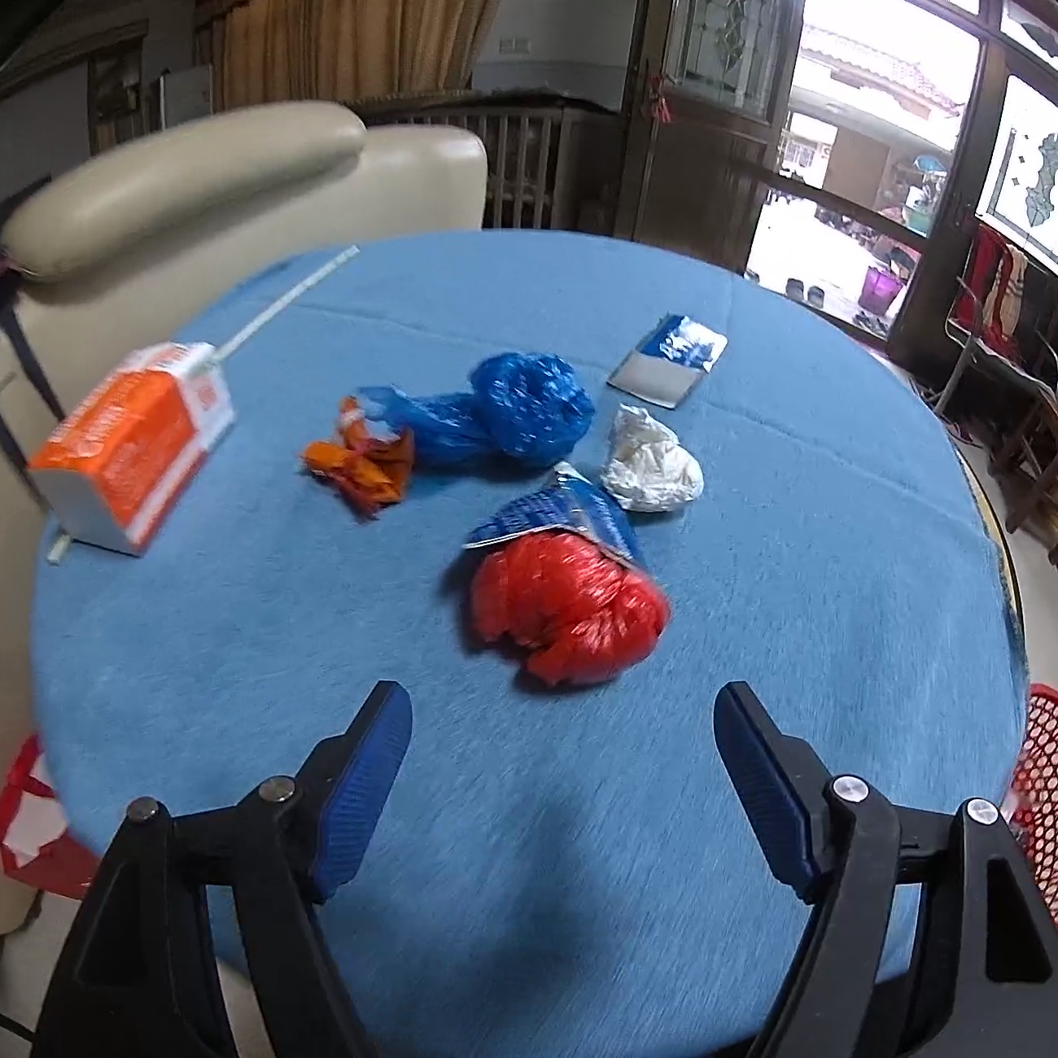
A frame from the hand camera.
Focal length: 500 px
teleop here, will the red bag seen at <589, 615> fit between the pads at 4 centimeters open? Format: JSON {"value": false}
From this vantage point, how far off is the cardboard box seen at <159, 409> in centimetres? Format: JSON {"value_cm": 21.4}
Work out how far the red bag seen at <589, 615> is from the camera's viewpoint. Answer in centimetres. Format: JSON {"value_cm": 18.7}
